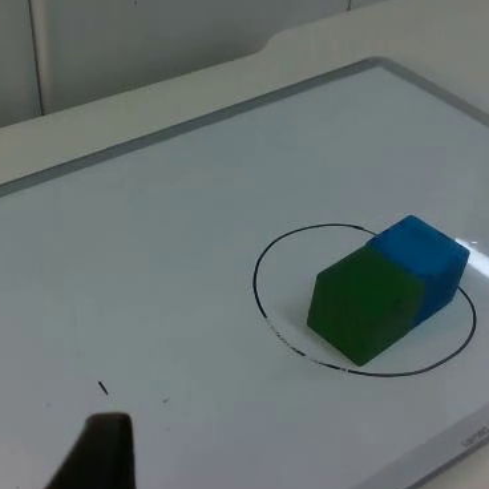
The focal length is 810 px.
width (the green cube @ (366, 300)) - 68 millimeters.
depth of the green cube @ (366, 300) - 498 millimeters.
